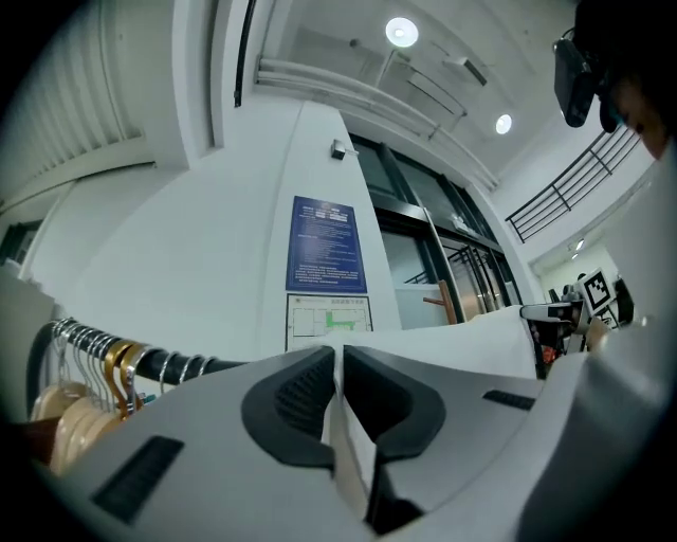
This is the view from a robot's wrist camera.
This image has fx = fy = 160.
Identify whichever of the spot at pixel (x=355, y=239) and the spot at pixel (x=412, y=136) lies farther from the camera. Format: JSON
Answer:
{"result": "spot at pixel (x=412, y=136)"}
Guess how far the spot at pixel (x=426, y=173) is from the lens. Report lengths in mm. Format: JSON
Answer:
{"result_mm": 3027}
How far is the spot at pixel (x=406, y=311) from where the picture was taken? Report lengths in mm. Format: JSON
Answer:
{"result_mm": 1085}
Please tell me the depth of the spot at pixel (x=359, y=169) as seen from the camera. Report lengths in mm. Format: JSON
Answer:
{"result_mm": 1030}
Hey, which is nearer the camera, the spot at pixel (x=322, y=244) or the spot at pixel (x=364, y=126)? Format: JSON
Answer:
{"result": "spot at pixel (x=322, y=244)"}
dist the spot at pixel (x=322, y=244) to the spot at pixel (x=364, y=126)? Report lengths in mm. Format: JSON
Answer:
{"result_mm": 2844}
